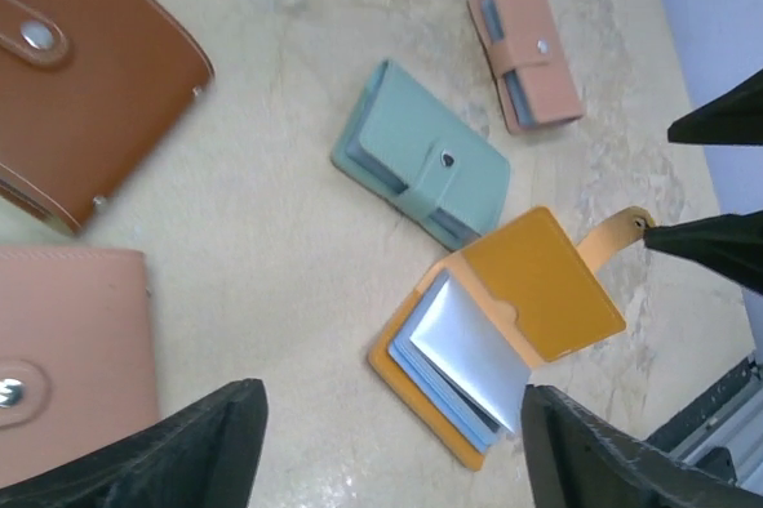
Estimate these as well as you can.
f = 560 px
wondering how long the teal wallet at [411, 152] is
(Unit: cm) 11.0 cm
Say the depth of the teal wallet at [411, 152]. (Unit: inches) 12.5 in
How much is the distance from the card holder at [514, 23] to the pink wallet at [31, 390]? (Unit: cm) 36.6 cm
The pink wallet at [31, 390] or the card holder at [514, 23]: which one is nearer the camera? the pink wallet
